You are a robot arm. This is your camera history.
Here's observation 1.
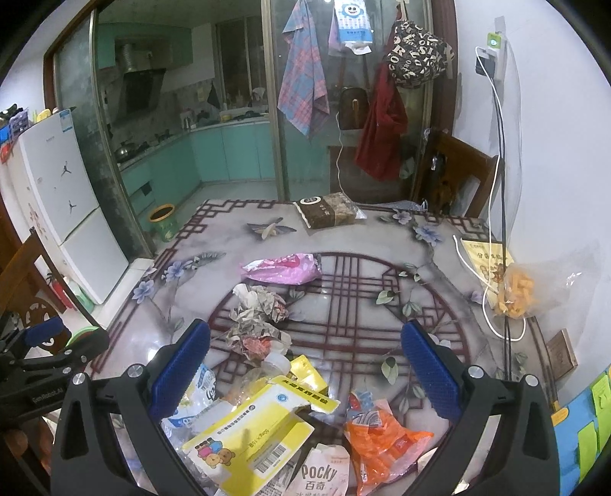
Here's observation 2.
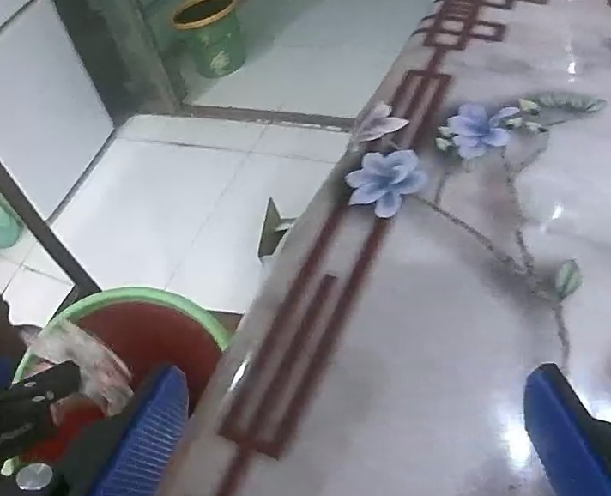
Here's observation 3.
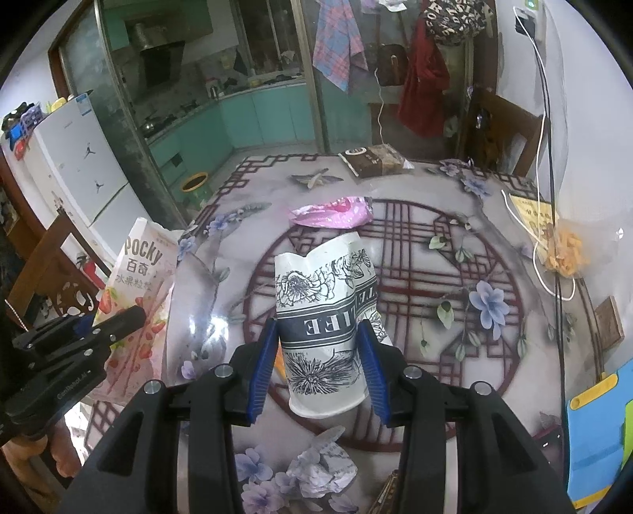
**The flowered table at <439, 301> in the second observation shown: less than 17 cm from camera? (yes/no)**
No

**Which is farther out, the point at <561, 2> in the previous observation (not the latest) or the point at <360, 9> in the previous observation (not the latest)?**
The point at <360, 9> in the previous observation (not the latest)

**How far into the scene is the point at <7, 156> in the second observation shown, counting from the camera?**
Approximately 141.2 cm

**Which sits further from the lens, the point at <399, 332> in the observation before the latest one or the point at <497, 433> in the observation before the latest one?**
The point at <399, 332> in the observation before the latest one

